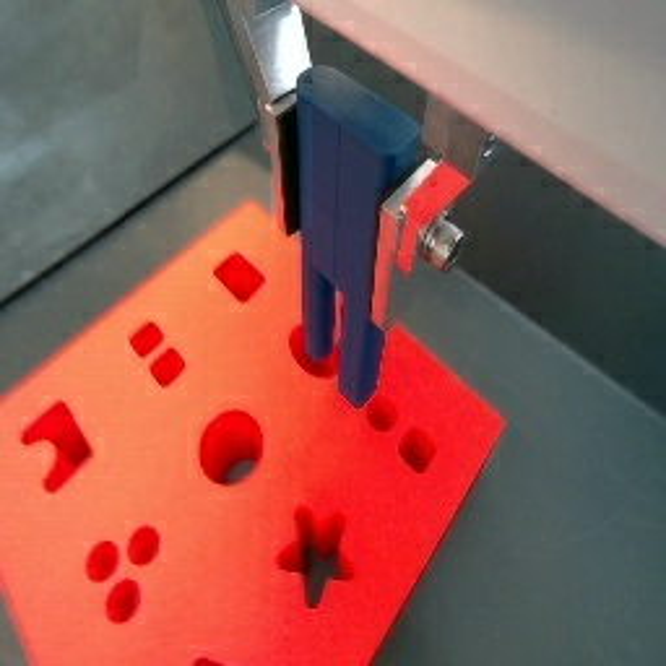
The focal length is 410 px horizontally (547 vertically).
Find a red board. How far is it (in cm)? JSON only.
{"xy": [133, 532], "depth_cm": 20.7}
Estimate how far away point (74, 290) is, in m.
0.355
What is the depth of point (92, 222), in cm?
38.0
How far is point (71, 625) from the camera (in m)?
0.188
